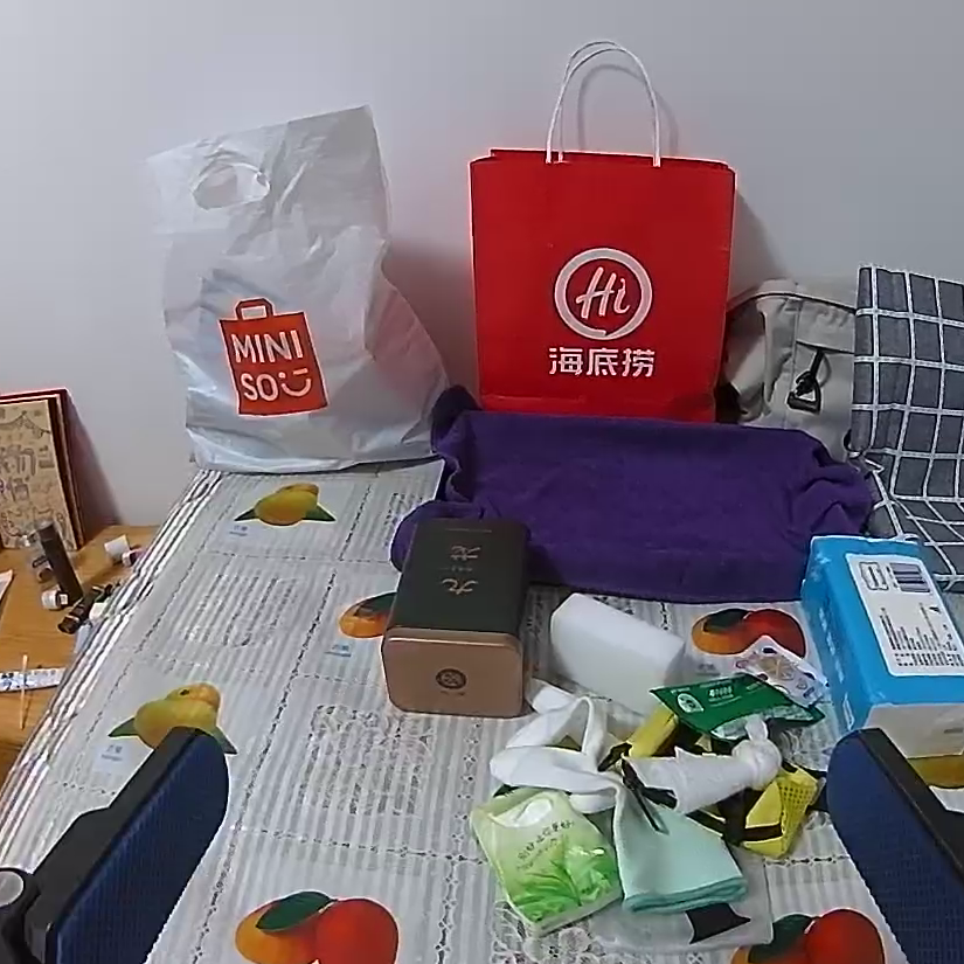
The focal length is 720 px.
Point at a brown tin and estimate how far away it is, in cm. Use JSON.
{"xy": [452, 624], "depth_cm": 40.6}
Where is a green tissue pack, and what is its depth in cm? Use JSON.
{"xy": [548, 858], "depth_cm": 32.7}
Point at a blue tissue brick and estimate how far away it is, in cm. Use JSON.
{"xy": [893, 642], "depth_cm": 39.9}
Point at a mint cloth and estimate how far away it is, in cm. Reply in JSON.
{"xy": [677, 858], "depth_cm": 32.8}
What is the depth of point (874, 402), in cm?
57.9
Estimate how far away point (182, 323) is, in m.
0.569
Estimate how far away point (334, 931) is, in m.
0.309
